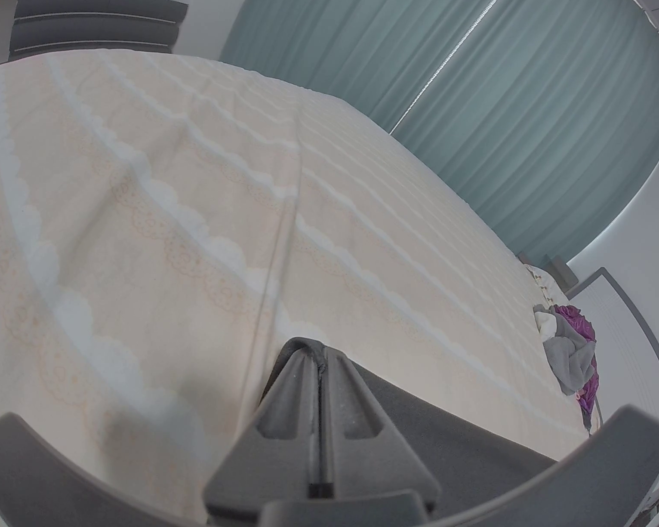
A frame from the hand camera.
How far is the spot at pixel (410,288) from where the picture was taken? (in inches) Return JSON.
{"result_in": 8.0}
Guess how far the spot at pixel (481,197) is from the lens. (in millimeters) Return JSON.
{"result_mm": 1296}
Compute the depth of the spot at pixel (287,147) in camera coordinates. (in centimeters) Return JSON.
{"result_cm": 22.6}
